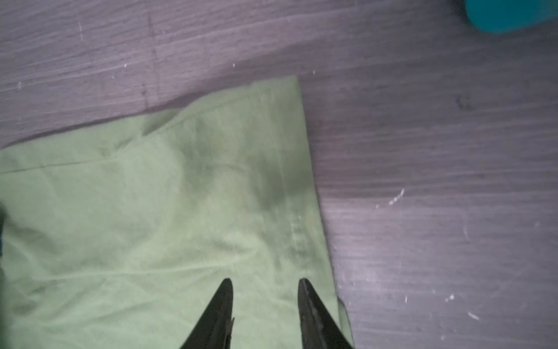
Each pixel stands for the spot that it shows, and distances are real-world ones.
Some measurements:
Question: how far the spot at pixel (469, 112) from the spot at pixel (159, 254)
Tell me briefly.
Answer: My estimate is 229 mm.

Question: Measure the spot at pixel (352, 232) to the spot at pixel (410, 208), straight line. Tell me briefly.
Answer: About 38 mm apart.

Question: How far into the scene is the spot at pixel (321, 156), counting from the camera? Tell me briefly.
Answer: 129 mm from the camera.

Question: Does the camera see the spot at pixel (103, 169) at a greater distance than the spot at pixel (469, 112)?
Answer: Yes

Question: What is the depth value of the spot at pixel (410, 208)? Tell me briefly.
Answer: About 123 mm.

